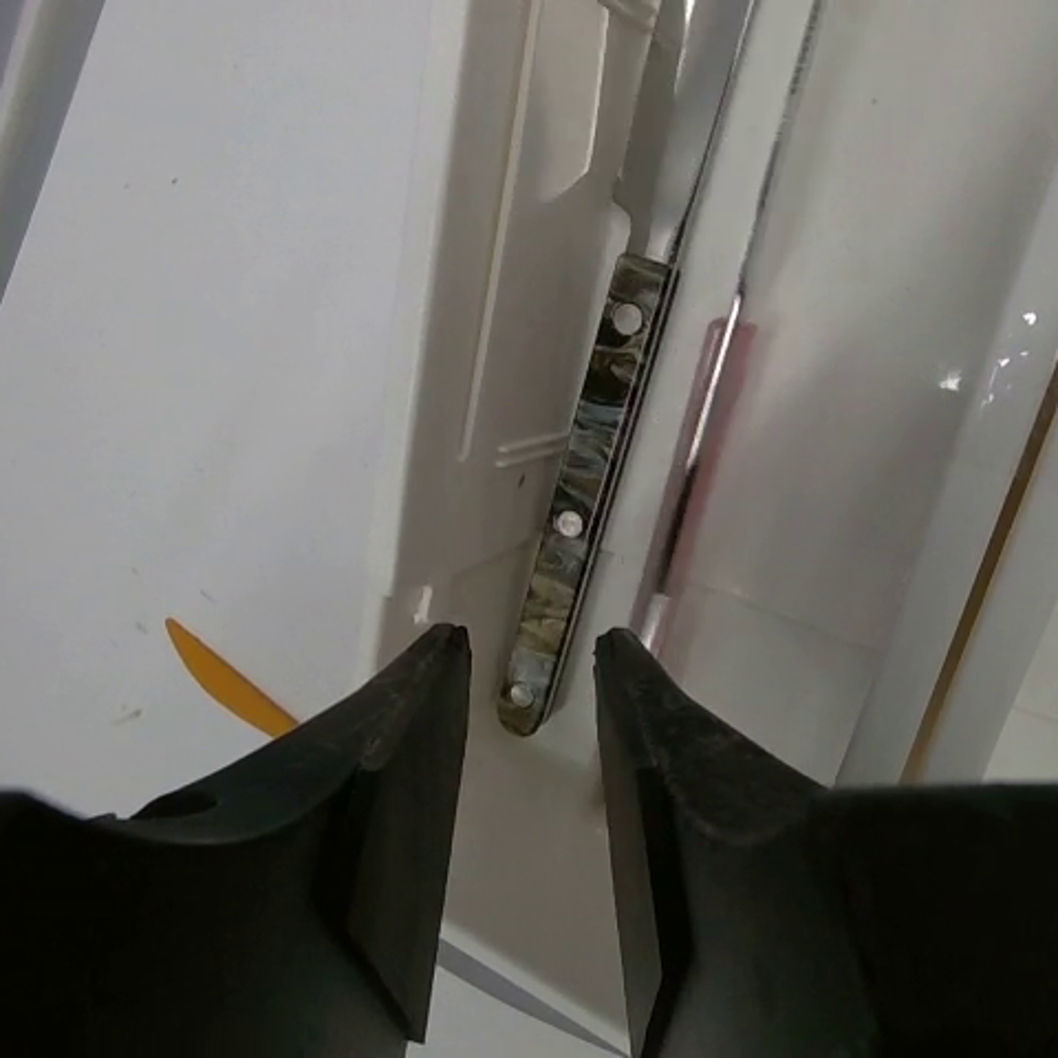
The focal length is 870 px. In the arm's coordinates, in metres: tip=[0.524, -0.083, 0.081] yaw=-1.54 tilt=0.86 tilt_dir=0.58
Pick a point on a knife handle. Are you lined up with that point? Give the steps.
Knife handle: at (587, 488)
Spot straight below the gripper: (653, 575)
Gap right in the image: about -0.012 m
Gap up in the image: about 0.019 m
Image right, in the arm's axes = (cos(yaw), sin(yaw)) = (cos(-1.54), sin(-1.54)) = (0.031, -1.000)
Image up, in the arm's axes = (-sin(yaw), cos(yaw)) = (1.000, 0.031)
Move = gap right * image right + gap up * image up = -0.012 * (0.031, -1.000) + 0.019 * (1.000, 0.031) = (0.019, 0.013) m
New position = tip + move = (0.524, -0.083) + (0.019, 0.013) = (0.543, -0.070) m
Distance to move = sqrt(0.019^2 + 0.013^2) = 0.023 m
Lined up (within 0.02 m)? 0.023 >= 0.02, so no
